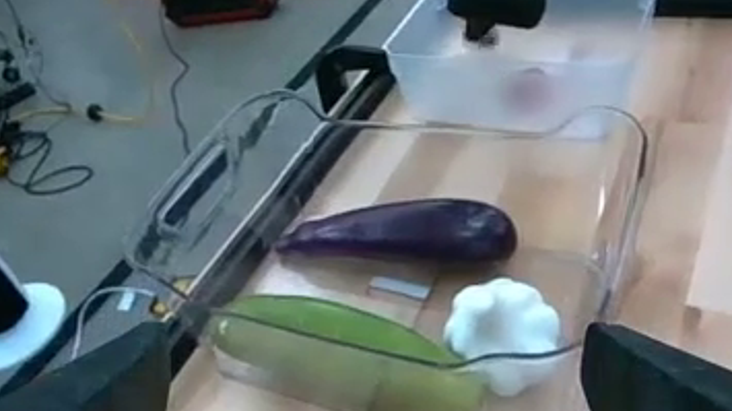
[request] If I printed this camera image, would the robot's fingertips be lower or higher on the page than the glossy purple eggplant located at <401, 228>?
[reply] In the camera image, the robot's fingertips appear lower than the glossy purple eggplant located at <401, 228>.
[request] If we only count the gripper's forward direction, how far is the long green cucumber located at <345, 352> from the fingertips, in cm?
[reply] Approx. 21.8 centimetres.
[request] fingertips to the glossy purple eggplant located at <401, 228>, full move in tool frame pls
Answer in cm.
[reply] The TCP reaches the glossy purple eggplant located at <401, 228> after a tool-frame translation of 4.1 centimetres to the right, 8.7 centimetres down and 30.5 centimetres forward.
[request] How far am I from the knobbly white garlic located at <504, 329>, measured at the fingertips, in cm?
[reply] Roughly 24.8 centimetres.
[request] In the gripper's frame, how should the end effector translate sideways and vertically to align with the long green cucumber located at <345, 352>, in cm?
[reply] The in-plane displacement from the gripper axis to the long green cucumber located at <345, 352> amounts to 0.3 centimetres to the right and 12.6 centimetres down.
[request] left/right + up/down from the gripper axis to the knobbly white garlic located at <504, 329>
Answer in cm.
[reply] The sideways and vertical offset from the gripper's axis to the knobbly white garlic located at <504, 329> is 8.3 centimetres to the right and 10.7 centimetres down.
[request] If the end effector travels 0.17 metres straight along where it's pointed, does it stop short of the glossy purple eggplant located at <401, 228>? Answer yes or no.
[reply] Yes
